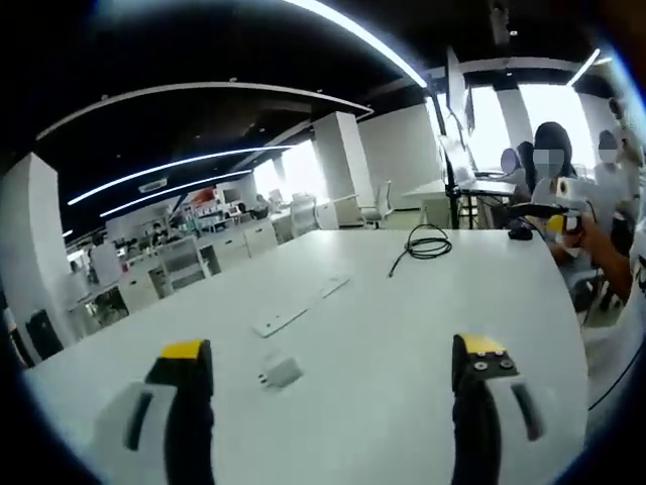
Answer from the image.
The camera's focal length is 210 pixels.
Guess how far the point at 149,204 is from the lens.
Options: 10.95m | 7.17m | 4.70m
4.70m
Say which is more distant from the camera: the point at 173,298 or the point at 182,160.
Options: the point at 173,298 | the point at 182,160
the point at 182,160
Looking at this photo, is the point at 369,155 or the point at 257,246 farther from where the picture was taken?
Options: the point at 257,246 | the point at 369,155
the point at 369,155
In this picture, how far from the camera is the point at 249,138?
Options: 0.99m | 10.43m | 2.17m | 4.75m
4.75m
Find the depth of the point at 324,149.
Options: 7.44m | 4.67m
4.67m
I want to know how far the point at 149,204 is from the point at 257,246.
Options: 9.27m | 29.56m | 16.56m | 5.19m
5.19m
